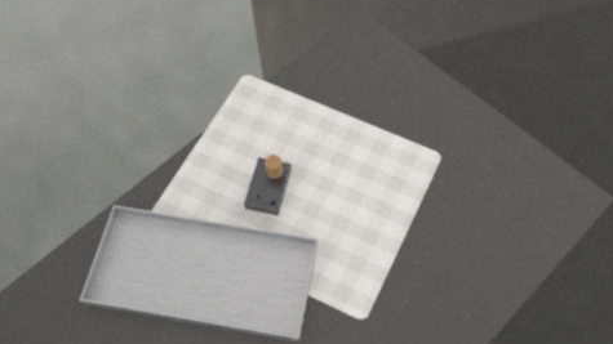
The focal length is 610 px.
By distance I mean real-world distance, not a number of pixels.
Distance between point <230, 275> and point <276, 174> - 17 centimetres
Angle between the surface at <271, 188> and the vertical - 90 deg
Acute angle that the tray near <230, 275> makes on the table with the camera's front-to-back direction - 76 deg
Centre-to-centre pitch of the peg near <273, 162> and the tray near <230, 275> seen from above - 19 centimetres
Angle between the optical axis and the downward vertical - 28 deg
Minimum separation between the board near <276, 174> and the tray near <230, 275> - 4 centimetres
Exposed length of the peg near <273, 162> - 3 centimetres
